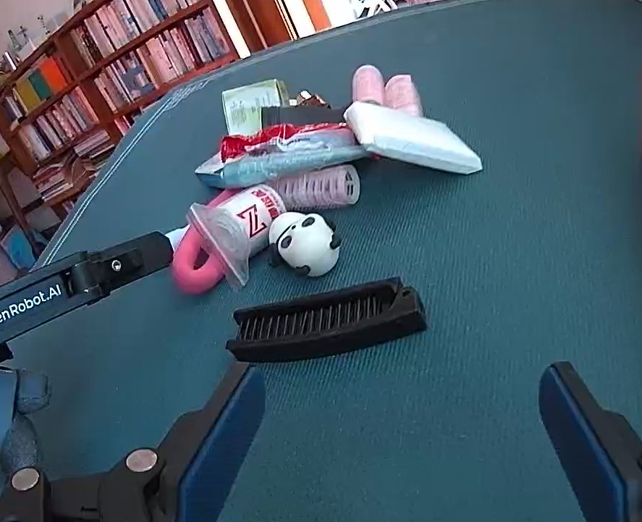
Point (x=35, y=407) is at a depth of 18.1 centimetres.
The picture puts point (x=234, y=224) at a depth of 26.1 centimetres.
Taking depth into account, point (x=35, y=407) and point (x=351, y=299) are 17.3 centimetres apart.
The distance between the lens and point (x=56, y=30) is 158.9 centimetres.
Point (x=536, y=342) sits 16.6 centimetres from the camera.
